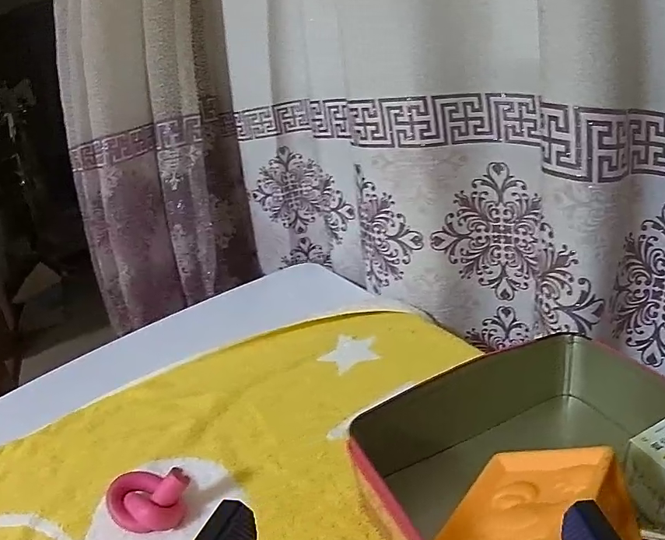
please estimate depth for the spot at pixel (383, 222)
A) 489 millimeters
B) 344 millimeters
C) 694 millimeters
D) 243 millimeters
A) 489 millimeters
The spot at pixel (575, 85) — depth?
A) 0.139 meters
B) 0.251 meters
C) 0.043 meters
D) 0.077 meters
B) 0.251 meters
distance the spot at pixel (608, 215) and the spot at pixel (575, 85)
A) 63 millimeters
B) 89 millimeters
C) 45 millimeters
B) 89 millimeters
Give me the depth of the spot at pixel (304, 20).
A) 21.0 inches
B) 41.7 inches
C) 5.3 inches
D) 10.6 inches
A) 21.0 inches
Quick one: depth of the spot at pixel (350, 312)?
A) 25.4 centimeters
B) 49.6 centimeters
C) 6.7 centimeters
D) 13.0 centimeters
B) 49.6 centimeters
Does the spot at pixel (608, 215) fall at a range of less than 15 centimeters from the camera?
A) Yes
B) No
B) No
